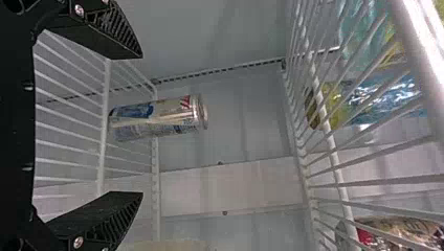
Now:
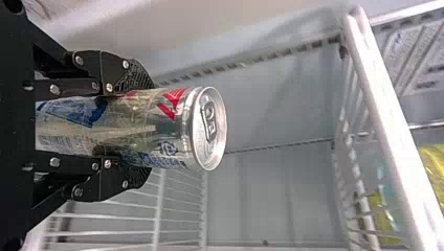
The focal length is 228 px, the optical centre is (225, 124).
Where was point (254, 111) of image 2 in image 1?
[210, 10]
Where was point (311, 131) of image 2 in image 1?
[264, 47]
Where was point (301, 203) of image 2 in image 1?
[253, 124]
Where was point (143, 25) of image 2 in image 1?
out of view
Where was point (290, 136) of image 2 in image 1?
[244, 54]
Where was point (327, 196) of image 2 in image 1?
[277, 115]
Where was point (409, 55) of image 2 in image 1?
out of view
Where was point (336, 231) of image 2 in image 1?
[285, 145]
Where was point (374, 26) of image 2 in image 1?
out of view
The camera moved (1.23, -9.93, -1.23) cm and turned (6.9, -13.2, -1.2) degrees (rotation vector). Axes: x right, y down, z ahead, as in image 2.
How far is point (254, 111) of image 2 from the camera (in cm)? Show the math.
In image 1: (210, 10)
Lens distortion: small
With the camera's turn undone = (210, 10) rotated by (-6.9, 13.2, 1.2) degrees = (264, 42)
Disparity in y = 42 - 111 = -69 px
Pixels from centre = 42 - 124 = -82 px
Depth = (focal length * move down - pixels from centre * move ahead) / disparity = (228 * (-9.93) - (-82) * (-1.23)) / (-69) = (-2264.04 - 100.86) / (-69) = -2364.9 / (-69) = 34.3 cm
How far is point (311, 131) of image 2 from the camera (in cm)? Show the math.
In image 1: (264, 47)
Lens distortion: small
With the camera's turn undone = (264, 47) rotated by (-6.9, 13.2, 1.2) degrees = (320, 74)
Disparity in y = 74 - 131 = -57 px
Pixels from centre = 74 - 124 = -50 px
Depth = (focal length * move down - pixels from centre * move ahead) / disparity = (228 * (-9.93) - (-50) * (-1.23)) / (-57) = (-2264.04 - 61.5) / (-57) = -2325.54 / (-57) = 40.8 cm
